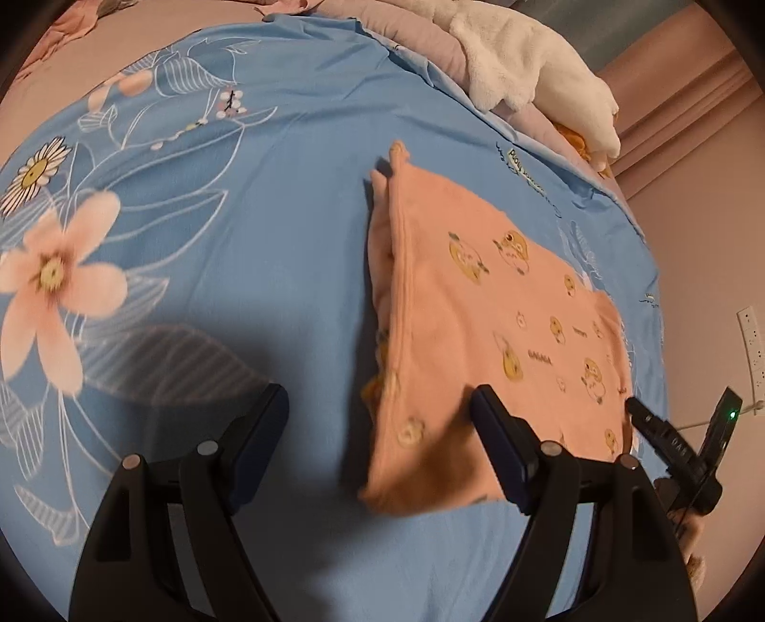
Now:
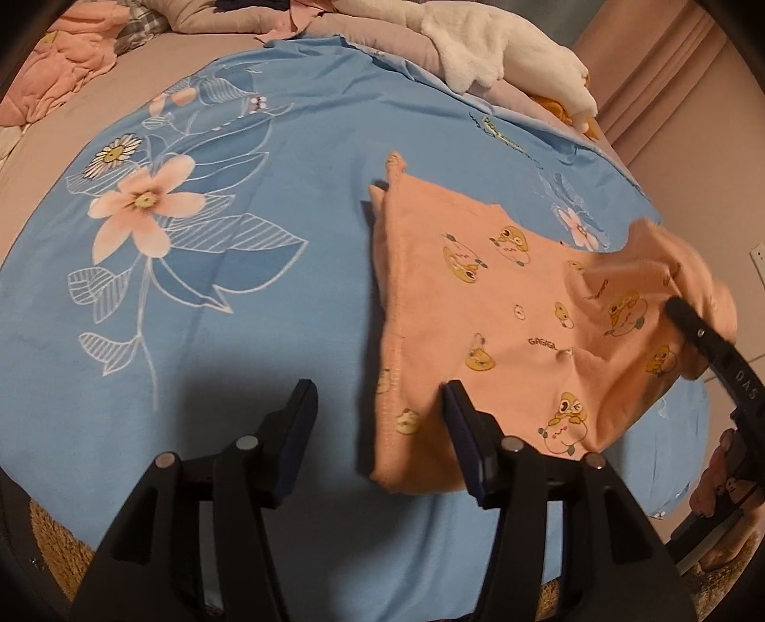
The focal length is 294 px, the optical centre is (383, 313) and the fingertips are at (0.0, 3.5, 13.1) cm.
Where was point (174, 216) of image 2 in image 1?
[85, 315]
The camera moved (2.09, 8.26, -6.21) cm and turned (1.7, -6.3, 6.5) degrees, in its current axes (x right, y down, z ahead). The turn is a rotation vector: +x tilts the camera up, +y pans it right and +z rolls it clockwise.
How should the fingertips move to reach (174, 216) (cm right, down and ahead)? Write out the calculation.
Same point in image 1: (85, 315)
Lens distortion: too large to triangulate
Depth ≈ 15.2 cm
Right of the camera ≈ -14.0 cm
Down from the camera ≈ -6.4 cm
From the fingertips = (right, down, depth) - fingertips = (-14.0, -6.4, 15.2) - (0.0, 3.5, 13.1) = (-14.0, -9.9, 2.1) cm
Would closing now pinch that exact spot? no
